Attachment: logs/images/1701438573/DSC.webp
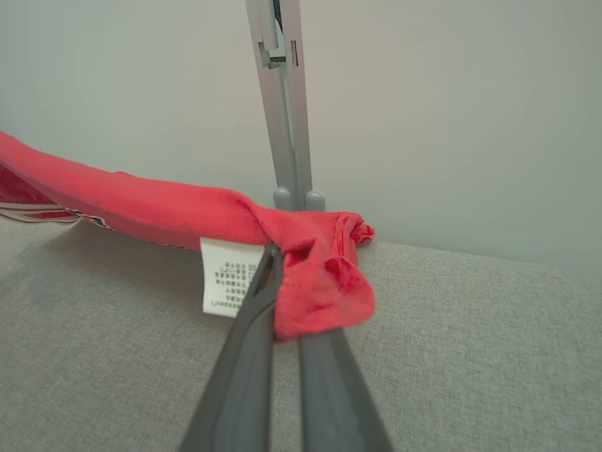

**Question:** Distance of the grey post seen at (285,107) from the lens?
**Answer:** About 52.3 cm from the camera.

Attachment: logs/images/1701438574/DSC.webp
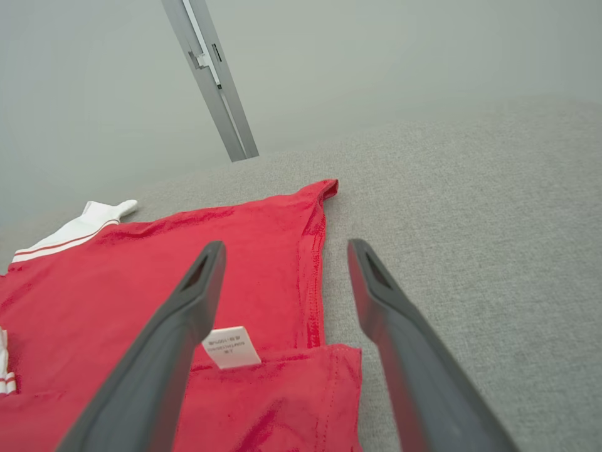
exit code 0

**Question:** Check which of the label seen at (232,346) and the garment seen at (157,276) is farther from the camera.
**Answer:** The more distant is the garment.

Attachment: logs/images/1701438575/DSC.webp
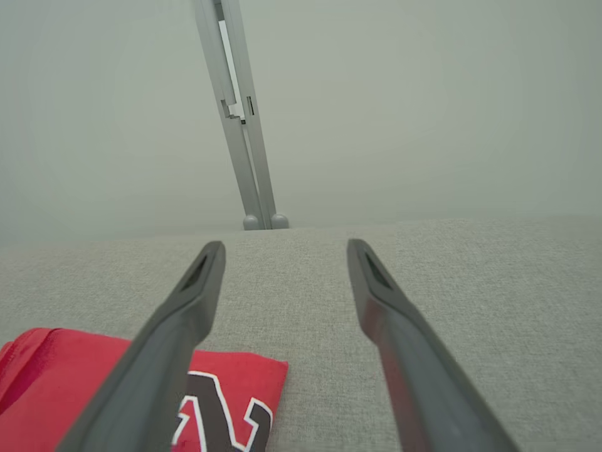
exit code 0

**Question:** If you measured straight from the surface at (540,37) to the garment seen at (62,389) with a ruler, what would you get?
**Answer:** About 74.2 cm.

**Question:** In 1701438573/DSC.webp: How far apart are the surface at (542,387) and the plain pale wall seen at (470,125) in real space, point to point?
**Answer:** 36.3 cm

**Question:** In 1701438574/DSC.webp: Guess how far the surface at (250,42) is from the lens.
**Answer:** Roughly 61.5 cm.

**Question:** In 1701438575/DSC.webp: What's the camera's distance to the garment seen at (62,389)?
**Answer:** I'd say 18.0 cm.

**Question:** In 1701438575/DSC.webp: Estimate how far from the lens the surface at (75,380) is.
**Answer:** I'd say 18.6 cm.

